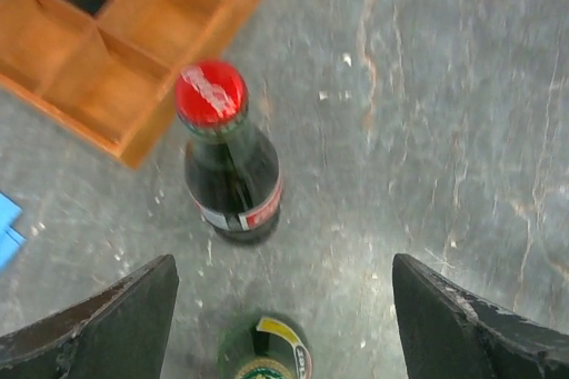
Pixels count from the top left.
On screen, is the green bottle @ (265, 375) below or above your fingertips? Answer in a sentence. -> The green bottle @ (265, 375) appears below the fingertips in the photo.
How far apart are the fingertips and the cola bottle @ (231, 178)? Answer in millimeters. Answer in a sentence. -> Measured from the fingertips, the cola bottle @ (231, 178) is 75 millimetres away.
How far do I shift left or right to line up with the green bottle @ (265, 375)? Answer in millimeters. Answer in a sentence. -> The TCP must translate sideways to align with the green bottle @ (265, 375), by 8 millimetres left.
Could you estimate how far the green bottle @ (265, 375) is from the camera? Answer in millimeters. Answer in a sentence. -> The distance between the camera and the green bottle @ (265, 375) comes out to 192 millimetres.
